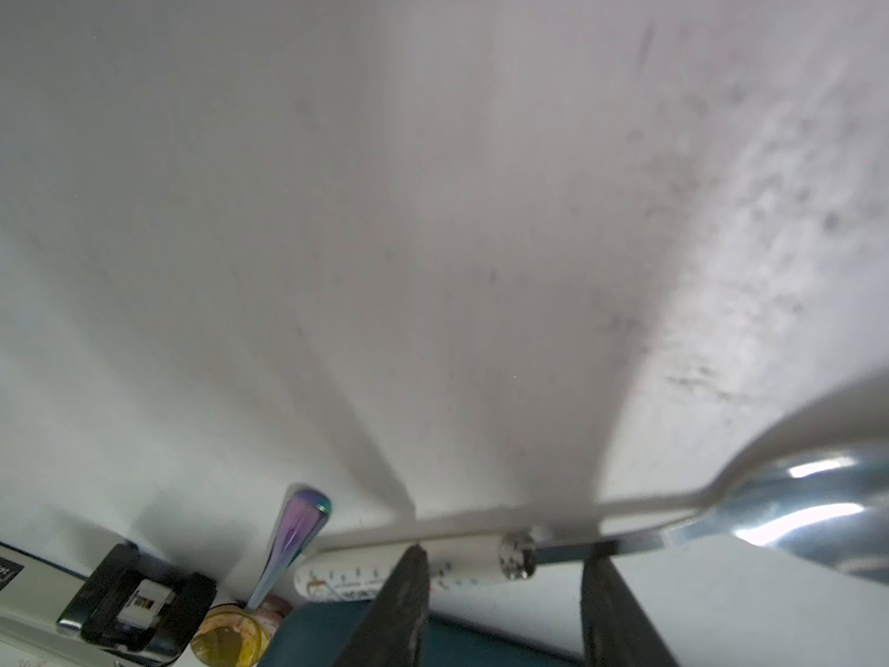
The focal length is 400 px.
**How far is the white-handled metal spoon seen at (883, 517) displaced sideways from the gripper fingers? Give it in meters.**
0.058 m right

